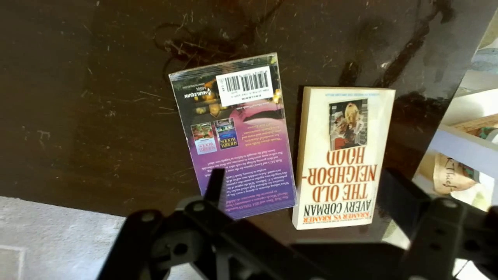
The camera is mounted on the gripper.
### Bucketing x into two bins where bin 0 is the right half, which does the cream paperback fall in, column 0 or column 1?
column 0

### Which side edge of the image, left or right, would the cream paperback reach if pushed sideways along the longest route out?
left

